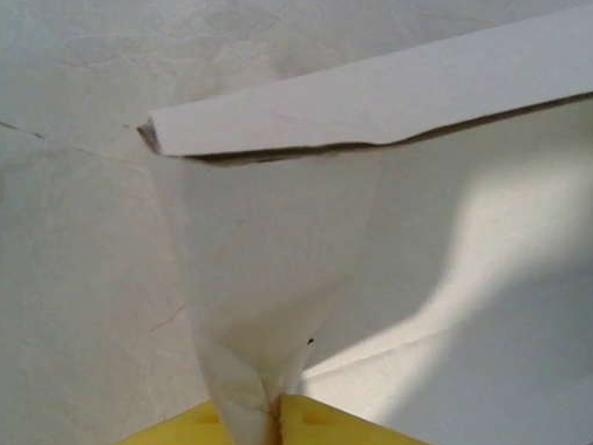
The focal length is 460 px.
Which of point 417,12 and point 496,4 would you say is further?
point 496,4

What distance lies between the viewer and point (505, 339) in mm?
166

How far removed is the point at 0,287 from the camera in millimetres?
112

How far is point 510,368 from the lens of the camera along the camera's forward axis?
16.3 centimetres

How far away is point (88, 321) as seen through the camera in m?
0.119

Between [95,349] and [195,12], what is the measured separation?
117 millimetres

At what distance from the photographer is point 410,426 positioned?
145 millimetres

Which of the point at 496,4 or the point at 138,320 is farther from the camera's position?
the point at 496,4

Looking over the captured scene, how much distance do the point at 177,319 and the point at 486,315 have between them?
0.107 meters

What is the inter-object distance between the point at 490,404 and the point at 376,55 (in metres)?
0.137

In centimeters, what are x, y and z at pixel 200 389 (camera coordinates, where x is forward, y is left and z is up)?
(12.5, 2.7, -4.7)

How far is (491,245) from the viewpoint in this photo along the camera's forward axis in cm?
15.5

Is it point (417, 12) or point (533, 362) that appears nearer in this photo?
point (533, 362)

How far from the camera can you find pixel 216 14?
164 mm

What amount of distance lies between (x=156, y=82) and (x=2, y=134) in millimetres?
48

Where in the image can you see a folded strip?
(397,93)

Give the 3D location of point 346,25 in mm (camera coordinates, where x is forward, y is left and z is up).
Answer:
(187, -19, 78)

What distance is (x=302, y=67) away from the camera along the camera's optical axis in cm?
17.2
